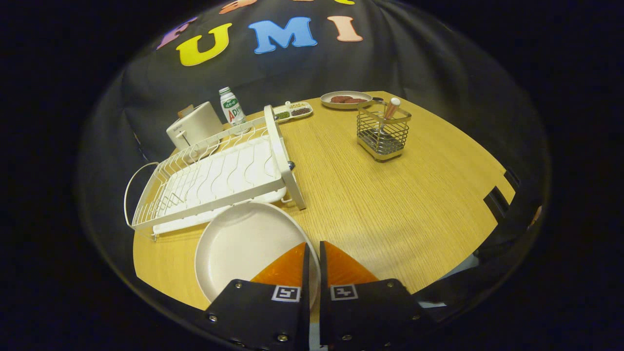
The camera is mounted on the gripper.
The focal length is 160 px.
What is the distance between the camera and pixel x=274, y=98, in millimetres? ~733 millimetres
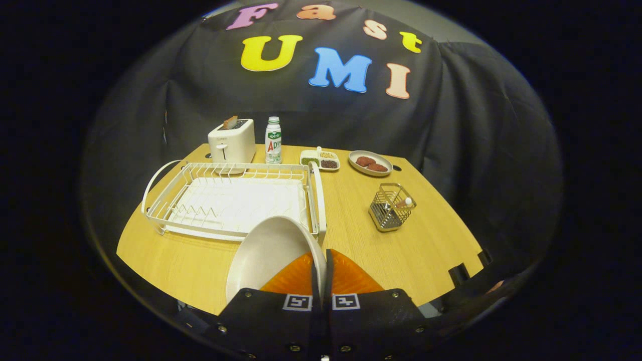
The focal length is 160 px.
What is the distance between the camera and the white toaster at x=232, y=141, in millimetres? ~422 millimetres
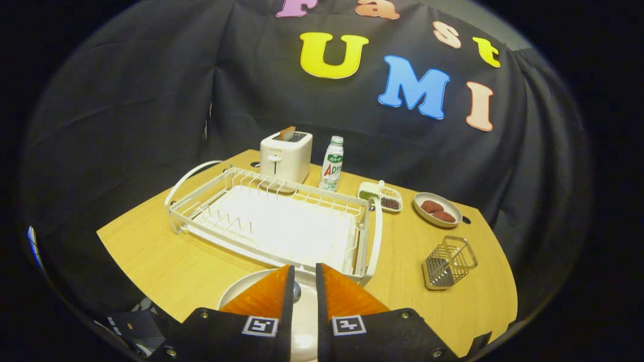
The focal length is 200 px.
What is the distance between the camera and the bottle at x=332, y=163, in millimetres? ~567 millimetres
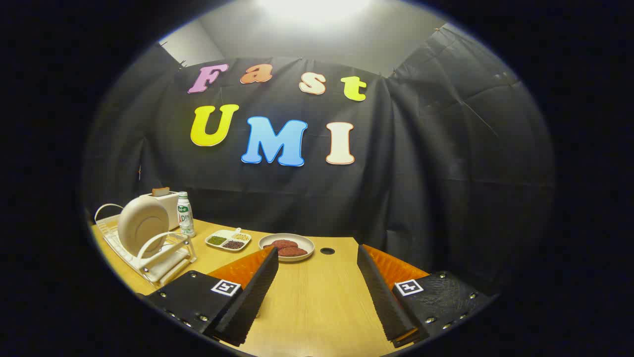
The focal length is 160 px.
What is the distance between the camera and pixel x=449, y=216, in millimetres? ~522 millimetres
